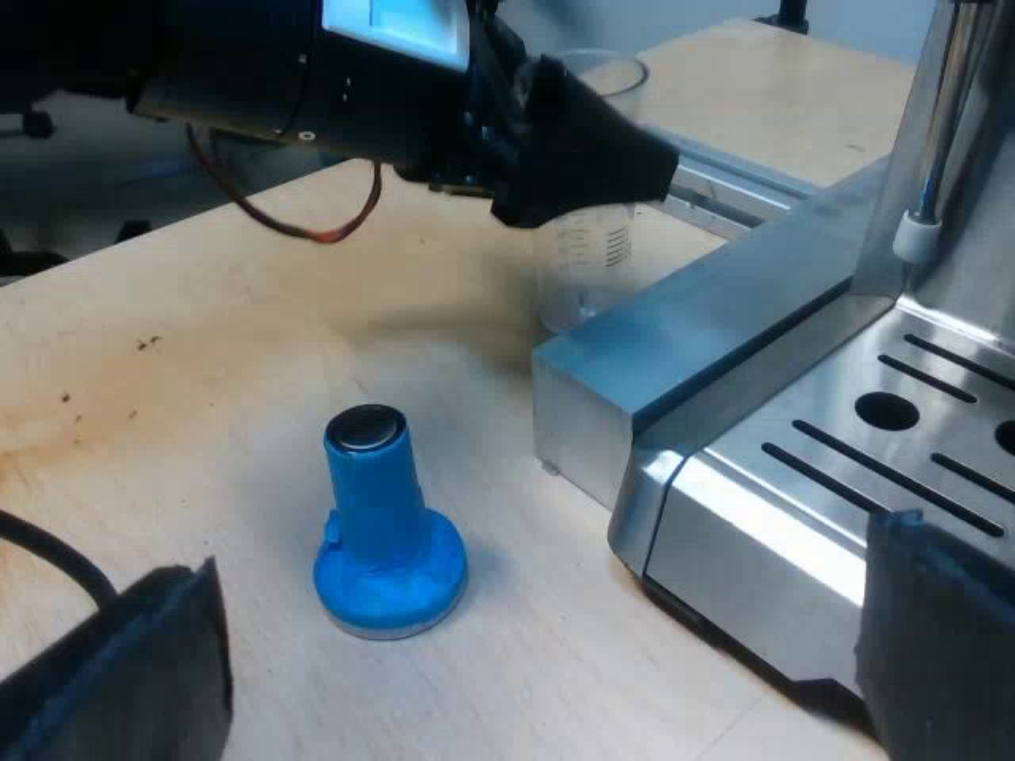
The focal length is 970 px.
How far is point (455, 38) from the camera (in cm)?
32.0
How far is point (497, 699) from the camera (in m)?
0.29
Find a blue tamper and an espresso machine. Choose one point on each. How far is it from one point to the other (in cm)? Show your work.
Blue tamper: pixel (386, 531), depth ≈ 29.9 cm
Espresso machine: pixel (744, 381), depth ≈ 32.5 cm
Gap across the image ≈ 12.6 cm
Depth gap = 32.5 - 29.9 = 2.6 cm
Total distance = √(gap across the image² + depth gap²) = √(12.6² + 2.6²) = 12.9 cm
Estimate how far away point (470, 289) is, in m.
0.47
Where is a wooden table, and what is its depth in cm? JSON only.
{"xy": [191, 413], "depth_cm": 40.7}
